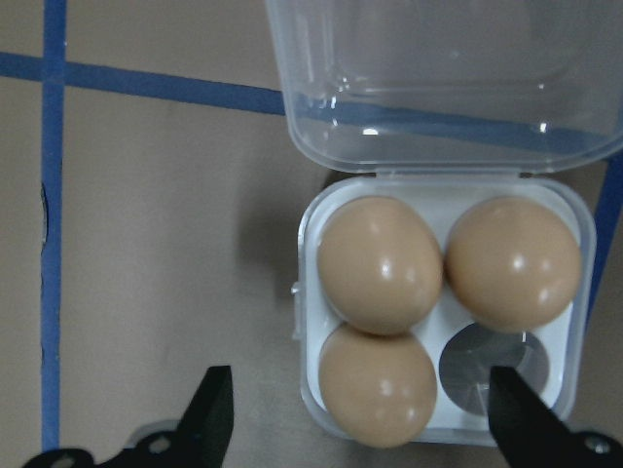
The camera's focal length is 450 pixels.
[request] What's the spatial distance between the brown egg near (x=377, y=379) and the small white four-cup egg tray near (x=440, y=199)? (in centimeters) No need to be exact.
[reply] about 7 centimeters
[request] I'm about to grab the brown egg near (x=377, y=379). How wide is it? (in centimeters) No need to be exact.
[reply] about 4 centimeters
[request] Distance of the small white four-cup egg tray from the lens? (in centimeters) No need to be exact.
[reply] about 16 centimeters
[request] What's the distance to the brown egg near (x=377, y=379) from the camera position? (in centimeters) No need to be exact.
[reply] about 15 centimeters
